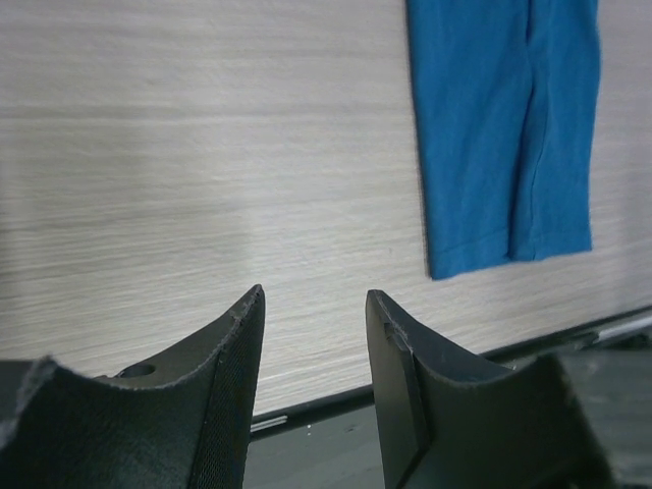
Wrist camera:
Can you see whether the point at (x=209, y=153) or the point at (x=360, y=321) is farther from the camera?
point at (x=360, y=321)
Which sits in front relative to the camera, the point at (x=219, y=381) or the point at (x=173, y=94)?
point at (x=219, y=381)
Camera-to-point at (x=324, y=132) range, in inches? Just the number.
11.9
